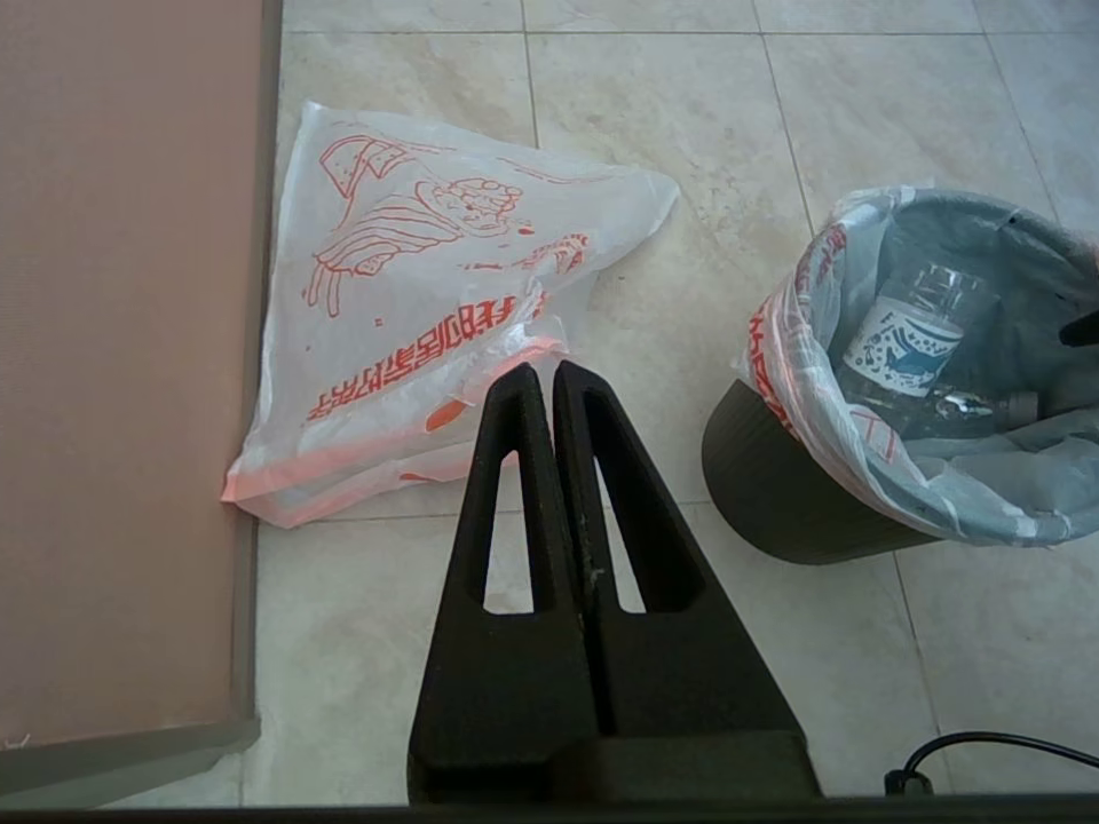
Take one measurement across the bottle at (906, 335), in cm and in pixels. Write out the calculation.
Real size ≈ 6.3 cm
Edge pixels: (869, 310), (947, 362)
Apparent size = sqrt((947 - 869)^2 + (362 - 310)^2) = 94 px
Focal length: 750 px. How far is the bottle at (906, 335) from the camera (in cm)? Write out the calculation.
Depth = focal length * real size / apparent size = 750 * 6.3 / 94 = 50.3 cm
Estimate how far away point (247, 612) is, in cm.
60.9
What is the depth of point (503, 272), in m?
0.551
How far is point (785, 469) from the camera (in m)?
0.557
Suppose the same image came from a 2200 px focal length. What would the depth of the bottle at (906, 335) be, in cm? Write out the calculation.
Depth = focal length * real size / apparent size = 2200 * 6.3 / 94 = 147.4 cm
